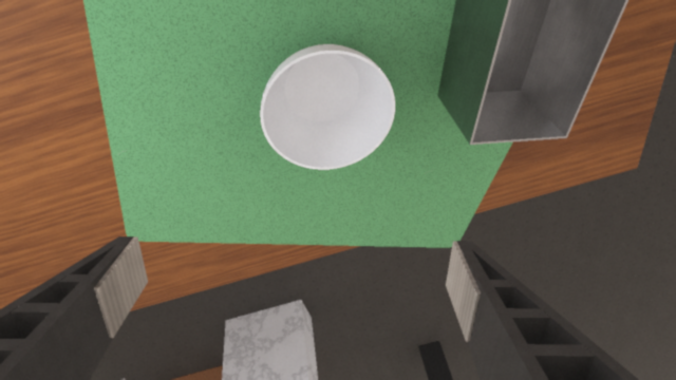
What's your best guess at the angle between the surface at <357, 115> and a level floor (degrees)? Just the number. 57
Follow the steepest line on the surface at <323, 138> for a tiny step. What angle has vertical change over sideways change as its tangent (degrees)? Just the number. 61
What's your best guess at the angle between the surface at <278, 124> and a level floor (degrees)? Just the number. 66
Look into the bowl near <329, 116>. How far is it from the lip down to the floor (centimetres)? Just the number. 5
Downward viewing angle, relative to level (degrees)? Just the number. 48
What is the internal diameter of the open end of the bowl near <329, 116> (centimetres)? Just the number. 12
